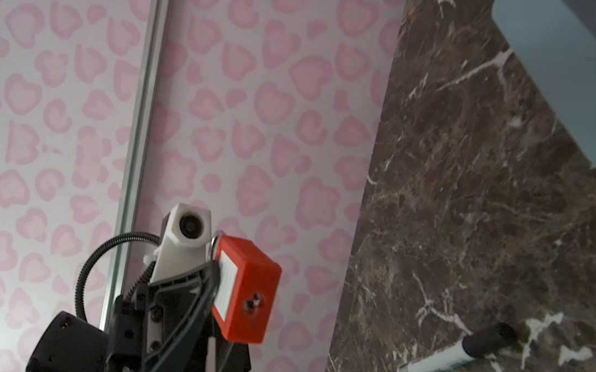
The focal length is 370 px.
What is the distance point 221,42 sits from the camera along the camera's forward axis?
0.66 metres

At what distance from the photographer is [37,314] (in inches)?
23.71

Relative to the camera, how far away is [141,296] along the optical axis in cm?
23.4

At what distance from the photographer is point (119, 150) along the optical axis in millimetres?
627

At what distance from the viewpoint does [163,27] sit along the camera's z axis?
60.8cm

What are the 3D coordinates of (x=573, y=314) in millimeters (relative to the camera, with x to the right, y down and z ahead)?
(159, 74, 265)

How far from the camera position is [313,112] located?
693 millimetres

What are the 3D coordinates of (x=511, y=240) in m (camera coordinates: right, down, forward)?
(0.154, 0.041, 0.326)

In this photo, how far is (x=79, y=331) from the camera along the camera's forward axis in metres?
0.27

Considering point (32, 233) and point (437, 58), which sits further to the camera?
point (32, 233)

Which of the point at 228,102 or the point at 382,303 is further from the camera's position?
the point at 228,102

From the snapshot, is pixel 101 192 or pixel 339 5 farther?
pixel 339 5

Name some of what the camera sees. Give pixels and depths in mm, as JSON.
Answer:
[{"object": "keyhole", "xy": [254, 304], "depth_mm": 172}]

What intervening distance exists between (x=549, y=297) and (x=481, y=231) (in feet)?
0.27

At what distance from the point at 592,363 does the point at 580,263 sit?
54 mm

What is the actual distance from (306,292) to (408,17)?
44.7cm

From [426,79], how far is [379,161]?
129 mm

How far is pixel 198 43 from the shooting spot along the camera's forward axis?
2.134 ft
